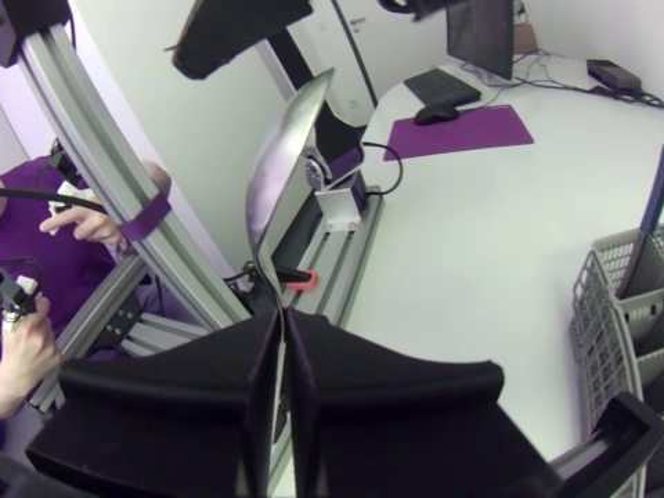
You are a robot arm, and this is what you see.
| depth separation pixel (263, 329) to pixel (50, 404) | 271 mm. |
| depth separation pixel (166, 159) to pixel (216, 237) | 324 mm. |
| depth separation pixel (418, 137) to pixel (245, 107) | 885 mm. |
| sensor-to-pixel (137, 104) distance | 1003 mm. |
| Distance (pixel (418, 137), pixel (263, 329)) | 735 mm. |
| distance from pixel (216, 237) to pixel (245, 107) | 760 mm. |
